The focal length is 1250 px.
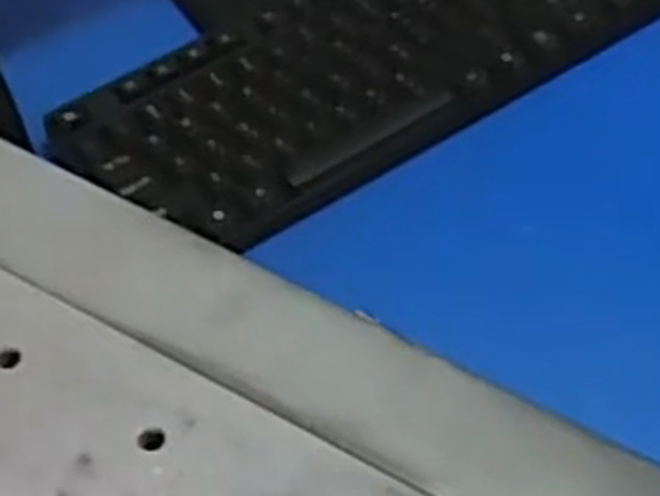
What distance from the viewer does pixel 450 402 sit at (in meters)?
0.34

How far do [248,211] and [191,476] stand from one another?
0.958 feet

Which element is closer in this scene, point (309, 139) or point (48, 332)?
point (48, 332)

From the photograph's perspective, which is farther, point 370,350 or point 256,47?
point 256,47

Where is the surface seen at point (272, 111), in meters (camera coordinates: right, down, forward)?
(-0.029, -0.069, 0.643)

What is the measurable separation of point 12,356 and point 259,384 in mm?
71

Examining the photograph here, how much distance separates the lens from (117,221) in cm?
38.0

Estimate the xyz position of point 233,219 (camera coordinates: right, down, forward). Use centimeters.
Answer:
(-4.7, -1.4, 60.9)

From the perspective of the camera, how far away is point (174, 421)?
341 mm

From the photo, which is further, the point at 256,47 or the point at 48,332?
the point at 256,47

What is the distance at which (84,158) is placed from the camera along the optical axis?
630mm

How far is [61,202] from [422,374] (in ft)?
0.41

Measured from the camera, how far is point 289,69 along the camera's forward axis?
25.87 inches

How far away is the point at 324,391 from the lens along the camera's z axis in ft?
1.13

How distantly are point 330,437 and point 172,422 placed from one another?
0.04 metres

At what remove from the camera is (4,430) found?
0.34 metres

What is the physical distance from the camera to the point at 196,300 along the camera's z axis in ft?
1.19

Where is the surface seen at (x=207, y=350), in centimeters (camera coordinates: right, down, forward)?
(-3.4, 2.9, 35.3)

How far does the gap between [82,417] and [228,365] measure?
4.2 centimetres

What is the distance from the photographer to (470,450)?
1.090 ft

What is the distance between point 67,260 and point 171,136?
10.61 inches
